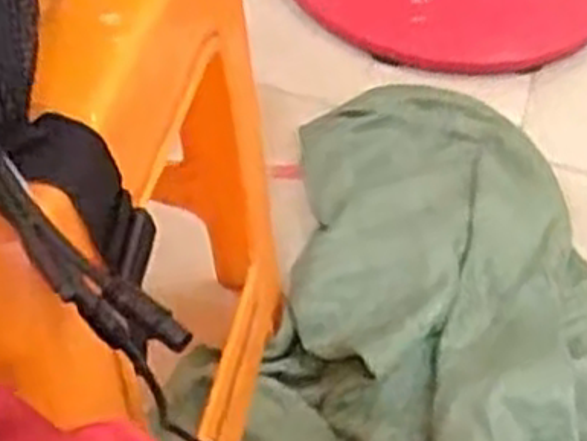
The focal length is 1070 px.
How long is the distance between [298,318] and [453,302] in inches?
5.34

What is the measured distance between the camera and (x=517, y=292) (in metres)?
0.944

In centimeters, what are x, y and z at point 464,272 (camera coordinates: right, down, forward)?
(15.1, 4.6, 93.3)

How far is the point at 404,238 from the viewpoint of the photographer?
0.961 m

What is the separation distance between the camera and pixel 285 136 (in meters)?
1.120

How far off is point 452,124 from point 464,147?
4.3 cm

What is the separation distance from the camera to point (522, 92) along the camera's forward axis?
1.169m

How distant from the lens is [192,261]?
963 millimetres

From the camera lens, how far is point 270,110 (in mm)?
1158

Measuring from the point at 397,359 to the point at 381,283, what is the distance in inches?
3.03

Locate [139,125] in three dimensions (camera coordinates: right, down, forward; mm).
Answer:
(-68, -42, 478)

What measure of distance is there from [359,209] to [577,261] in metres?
0.209

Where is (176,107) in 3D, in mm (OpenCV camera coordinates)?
(-55, -53, 505)

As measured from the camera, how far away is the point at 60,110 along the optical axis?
1.418ft

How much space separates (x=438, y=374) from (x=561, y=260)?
0.179m

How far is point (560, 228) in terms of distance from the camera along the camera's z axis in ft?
3.291

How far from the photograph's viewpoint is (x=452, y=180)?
101.6cm
